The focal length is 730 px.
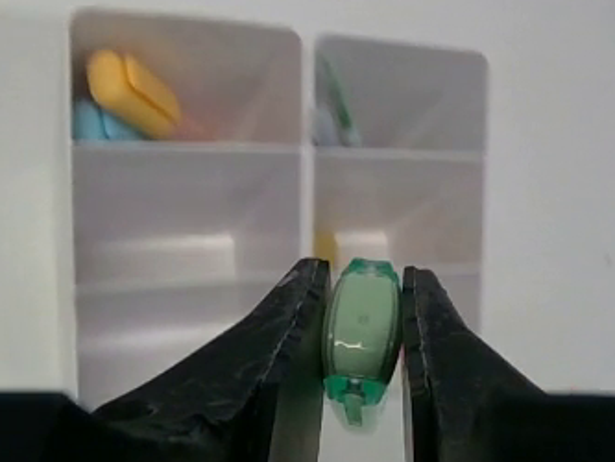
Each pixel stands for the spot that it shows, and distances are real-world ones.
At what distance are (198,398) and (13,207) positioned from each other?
1.066 ft

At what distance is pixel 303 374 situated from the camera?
9.0cm

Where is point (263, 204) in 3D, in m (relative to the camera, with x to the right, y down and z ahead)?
(-0.020, -0.013, 0.351)

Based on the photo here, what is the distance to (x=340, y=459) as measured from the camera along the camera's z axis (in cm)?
4.3

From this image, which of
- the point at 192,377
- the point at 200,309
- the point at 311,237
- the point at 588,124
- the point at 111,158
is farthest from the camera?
the point at 588,124

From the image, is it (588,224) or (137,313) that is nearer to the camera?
(137,313)

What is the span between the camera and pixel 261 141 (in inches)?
13.79

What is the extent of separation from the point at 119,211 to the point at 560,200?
31.7 cm

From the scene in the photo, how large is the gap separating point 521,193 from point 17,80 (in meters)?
0.325

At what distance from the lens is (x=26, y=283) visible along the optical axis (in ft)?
1.203

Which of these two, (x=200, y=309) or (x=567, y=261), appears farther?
(x=567, y=261)

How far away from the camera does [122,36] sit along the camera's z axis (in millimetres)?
293

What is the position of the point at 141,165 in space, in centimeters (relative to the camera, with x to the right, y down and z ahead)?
(-6.6, -2.7, 30.1)

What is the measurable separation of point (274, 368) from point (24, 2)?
38.9 cm

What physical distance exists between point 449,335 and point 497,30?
0.501 metres

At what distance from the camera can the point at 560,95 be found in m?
0.551

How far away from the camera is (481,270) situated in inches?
13.82

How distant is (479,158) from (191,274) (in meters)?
0.161

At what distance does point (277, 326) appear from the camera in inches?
4.23

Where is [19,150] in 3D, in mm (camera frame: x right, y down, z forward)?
(-146, -42, 388)

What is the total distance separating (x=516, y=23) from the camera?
56.2 cm

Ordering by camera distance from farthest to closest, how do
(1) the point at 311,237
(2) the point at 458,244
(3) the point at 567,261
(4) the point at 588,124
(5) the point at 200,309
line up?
(4) the point at 588,124
(3) the point at 567,261
(2) the point at 458,244
(5) the point at 200,309
(1) the point at 311,237
